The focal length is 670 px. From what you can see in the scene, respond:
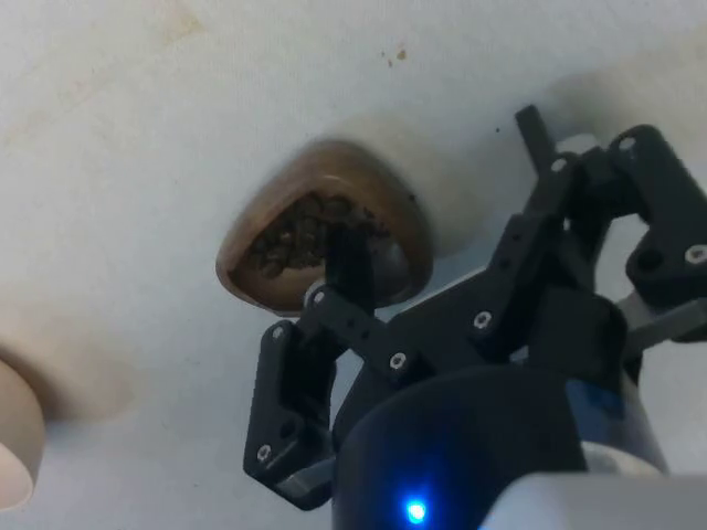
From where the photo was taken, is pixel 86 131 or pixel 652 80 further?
pixel 86 131

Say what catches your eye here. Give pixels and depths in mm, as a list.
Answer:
- brown cup (315, 239): 289 mm

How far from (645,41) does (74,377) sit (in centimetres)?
34.3

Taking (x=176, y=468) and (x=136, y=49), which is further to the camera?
(x=176, y=468)

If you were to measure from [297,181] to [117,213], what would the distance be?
10.2cm

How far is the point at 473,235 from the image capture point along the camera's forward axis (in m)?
0.285

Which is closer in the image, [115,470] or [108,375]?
[108,375]

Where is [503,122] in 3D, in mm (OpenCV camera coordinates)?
(54, -57, 246)

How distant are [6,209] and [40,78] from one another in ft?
0.256

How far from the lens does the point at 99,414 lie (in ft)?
1.387

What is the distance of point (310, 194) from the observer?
27.3cm

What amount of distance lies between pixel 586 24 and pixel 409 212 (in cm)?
8.8

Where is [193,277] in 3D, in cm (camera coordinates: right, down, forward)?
(-7.8, 0.0, 32.6)

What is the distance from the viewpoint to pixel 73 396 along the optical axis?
41.3 cm

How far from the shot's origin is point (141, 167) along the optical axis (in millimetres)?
283

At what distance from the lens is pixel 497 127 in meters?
0.248

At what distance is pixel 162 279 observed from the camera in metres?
0.330

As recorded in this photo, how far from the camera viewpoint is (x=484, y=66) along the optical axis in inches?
9.15
